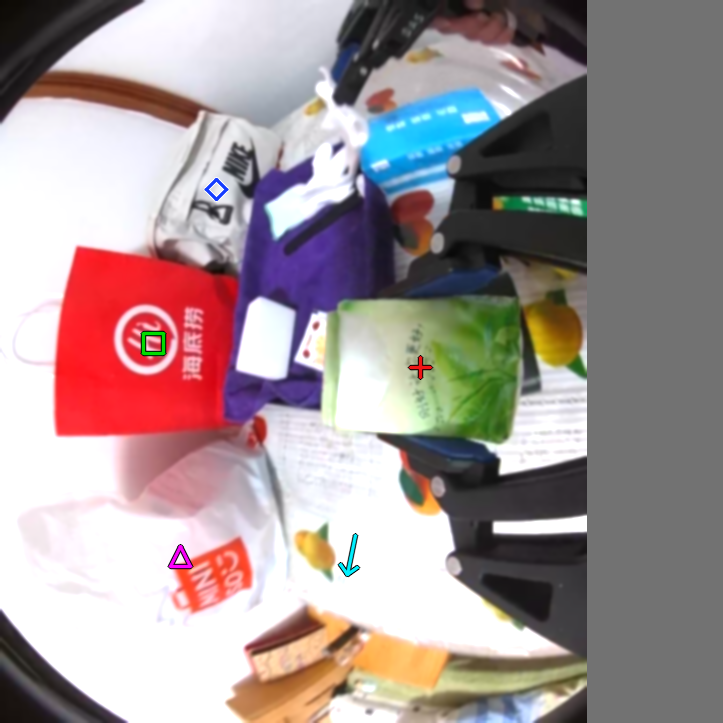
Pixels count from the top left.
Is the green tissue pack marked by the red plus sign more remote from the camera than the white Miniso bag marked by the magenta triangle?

Nope

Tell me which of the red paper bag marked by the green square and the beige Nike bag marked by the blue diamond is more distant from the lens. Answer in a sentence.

The beige Nike bag is more distant.

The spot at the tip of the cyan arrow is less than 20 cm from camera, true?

Nope

